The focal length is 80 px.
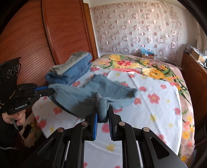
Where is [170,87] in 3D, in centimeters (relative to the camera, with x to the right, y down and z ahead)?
(32.5, -0.6, 28.6)

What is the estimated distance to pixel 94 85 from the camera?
35.0 centimetres

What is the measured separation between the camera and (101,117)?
10.3 centimetres

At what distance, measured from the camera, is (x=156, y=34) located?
1196 millimetres

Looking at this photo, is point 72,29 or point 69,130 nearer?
point 69,130

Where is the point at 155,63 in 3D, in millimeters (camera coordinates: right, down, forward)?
(843, -405, 1042)

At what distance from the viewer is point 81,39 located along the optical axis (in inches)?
42.28

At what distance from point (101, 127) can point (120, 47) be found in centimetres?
212.7

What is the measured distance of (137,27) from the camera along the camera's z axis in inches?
52.58

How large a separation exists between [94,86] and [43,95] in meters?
0.220

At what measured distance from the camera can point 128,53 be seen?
1.907 meters

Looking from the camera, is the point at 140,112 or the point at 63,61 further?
the point at 63,61

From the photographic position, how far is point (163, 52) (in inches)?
53.49

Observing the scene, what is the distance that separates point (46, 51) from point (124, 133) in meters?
1.048

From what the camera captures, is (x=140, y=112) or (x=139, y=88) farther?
(x=139, y=88)

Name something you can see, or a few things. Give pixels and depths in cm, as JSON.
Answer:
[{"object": "wooden wardrobe", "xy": [51, 32], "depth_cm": 62.7}]

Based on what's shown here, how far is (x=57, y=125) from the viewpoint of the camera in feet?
0.778

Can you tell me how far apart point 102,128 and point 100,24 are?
2.379m
